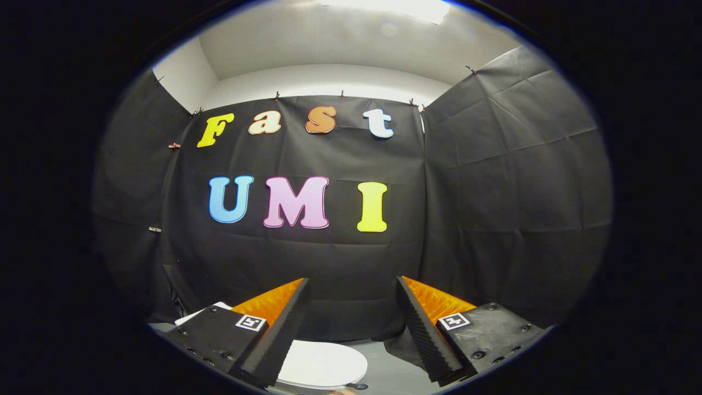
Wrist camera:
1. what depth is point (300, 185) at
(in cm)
about 90.8 cm
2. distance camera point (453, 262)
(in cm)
about 72.3 cm
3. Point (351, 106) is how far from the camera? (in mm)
about 1075 mm
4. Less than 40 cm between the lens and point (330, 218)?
no
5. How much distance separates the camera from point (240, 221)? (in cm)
about 83.5 cm
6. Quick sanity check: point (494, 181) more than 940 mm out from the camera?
no
